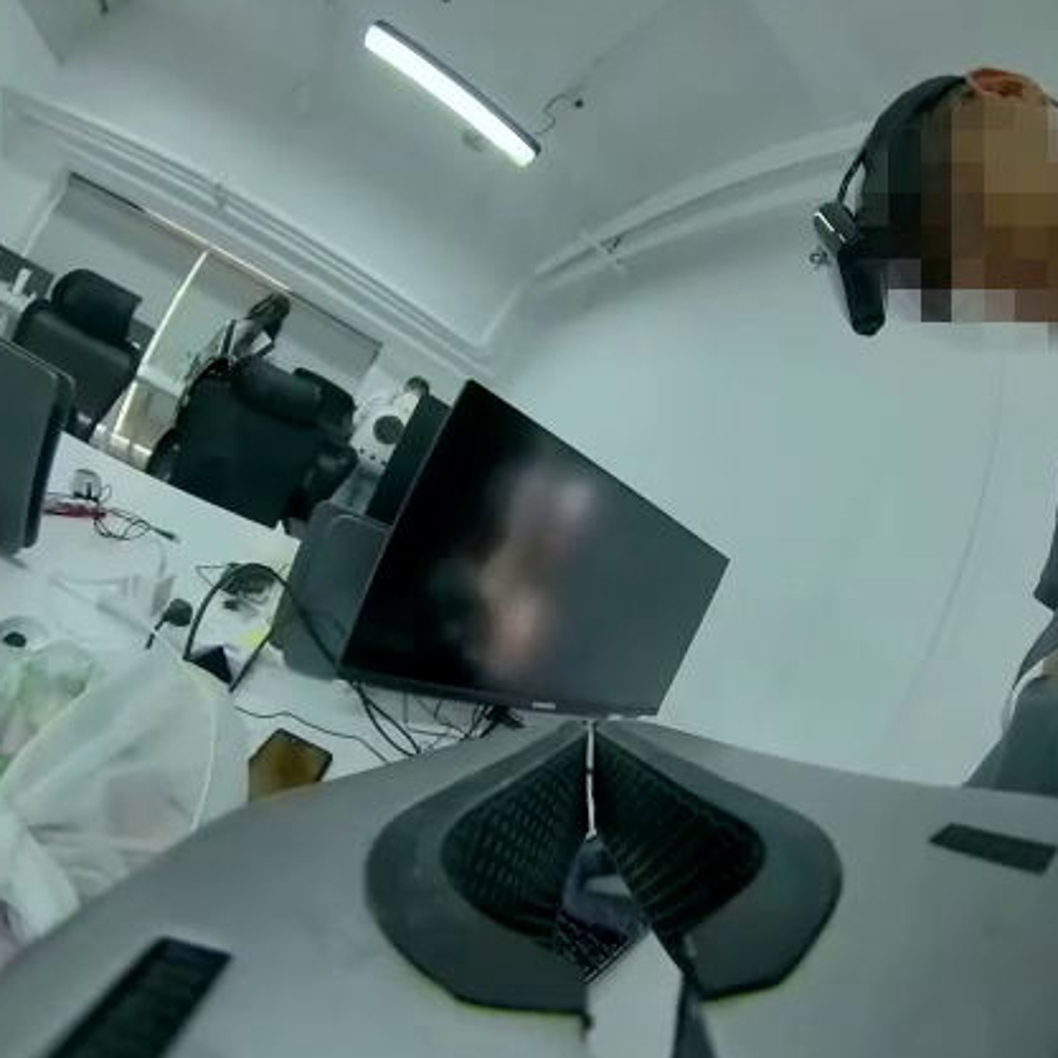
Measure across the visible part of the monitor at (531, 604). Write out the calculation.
Real size ≈ 35.6 cm
Edge pixels: (484, 700), (599, 469)
Size in pixels = √((599 - 484)² + (700 - 469)²) = 258 px
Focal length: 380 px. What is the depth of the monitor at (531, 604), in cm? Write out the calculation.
Distance = focal length · real size / size in pixels = 380 · 35.6 / 258 = 52.4 cm
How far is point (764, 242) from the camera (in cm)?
156.0
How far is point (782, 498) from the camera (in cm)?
111.0
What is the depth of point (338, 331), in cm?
254.7
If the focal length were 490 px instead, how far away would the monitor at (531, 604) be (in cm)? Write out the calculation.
Distance = focal length · real size / size in pixels = 490 · 35.6 / 258 = 67.6 cm
